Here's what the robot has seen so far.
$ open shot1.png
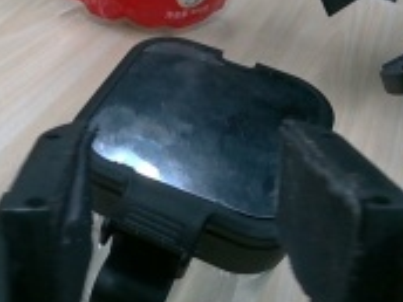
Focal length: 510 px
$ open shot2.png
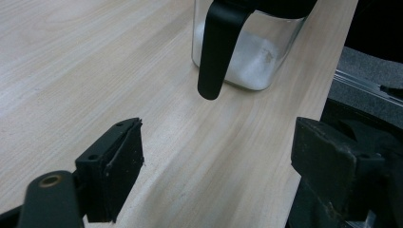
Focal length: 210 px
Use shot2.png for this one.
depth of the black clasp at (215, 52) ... 11.4 centimetres
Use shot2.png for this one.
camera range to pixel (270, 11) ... 11.0 centimetres
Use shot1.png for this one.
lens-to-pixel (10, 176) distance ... 23.1 centimetres
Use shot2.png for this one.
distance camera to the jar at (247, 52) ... 14.0 centimetres
